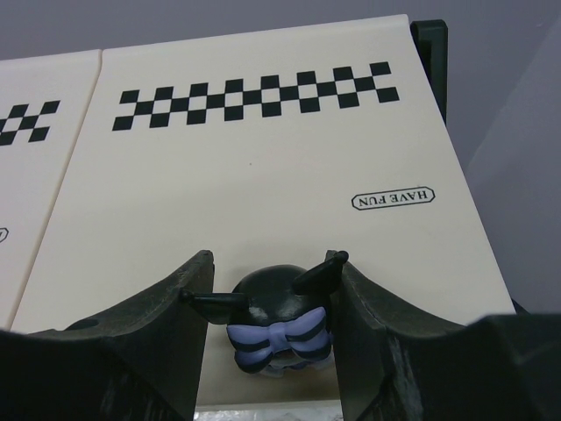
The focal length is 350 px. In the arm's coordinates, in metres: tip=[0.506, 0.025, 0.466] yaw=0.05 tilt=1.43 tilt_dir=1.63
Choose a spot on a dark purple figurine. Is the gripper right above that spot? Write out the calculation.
Dark purple figurine: at (275, 313)
Going straight down, the gripper lands at: (273, 272)
Offset right in the image ≈ 0.006 m
Offset up in the image ≈ -0.029 m
Image right, in the arm's axes = (cos(yaw), sin(yaw)) = (cos(0.05), sin(0.05)) = (0.999, 0.050)
Image up, in the arm's axes = (-sin(yaw), cos(yaw)) = (-0.050, 0.999)
Move = offset right * image right + offset up * image up = 0.006 * (0.999, 0.050) + (-0.029) * (-0.050, 0.999) = (0.007, -0.029) m
New position = tip + move = (0.506, 0.025) + (0.007, -0.029) = (0.513, -0.004) m
Distance to move = sqrt(0.007^2 + (-0.029)^2) = 0.030 m
Lined up (within 0.02 m)? 0.030 >= 0.02, so no
